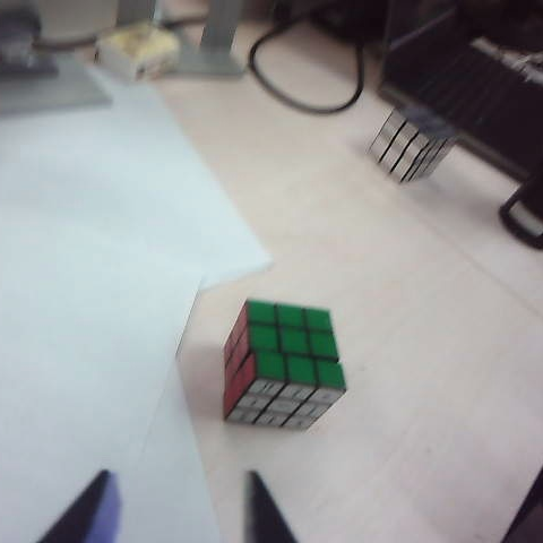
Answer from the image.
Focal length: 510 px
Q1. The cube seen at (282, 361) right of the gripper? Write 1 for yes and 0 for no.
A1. 1

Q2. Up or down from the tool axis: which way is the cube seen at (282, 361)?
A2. down

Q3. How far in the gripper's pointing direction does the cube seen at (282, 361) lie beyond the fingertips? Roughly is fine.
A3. 7 in

